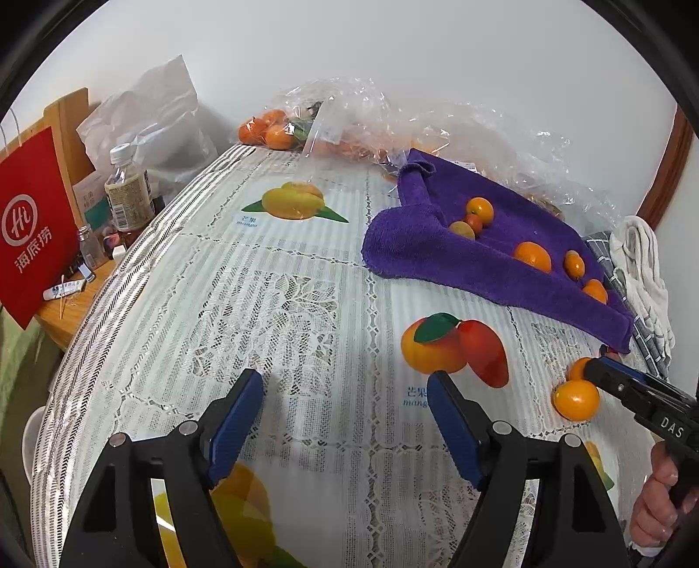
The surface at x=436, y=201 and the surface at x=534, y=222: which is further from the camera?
The surface at x=534, y=222.
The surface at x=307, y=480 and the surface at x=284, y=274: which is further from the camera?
The surface at x=284, y=274.
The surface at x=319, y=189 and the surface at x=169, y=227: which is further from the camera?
The surface at x=319, y=189.
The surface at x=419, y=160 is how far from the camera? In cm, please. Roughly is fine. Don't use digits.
Twenty-seven centimetres.
